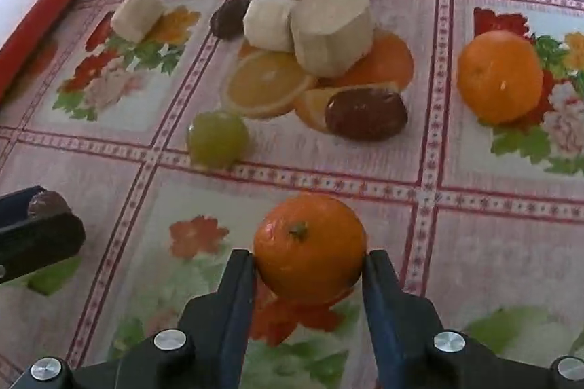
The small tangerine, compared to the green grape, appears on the right side in the image.
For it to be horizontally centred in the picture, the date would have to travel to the right.
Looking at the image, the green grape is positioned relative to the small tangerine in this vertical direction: up.
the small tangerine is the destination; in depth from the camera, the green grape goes closer
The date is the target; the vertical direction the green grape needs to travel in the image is down.
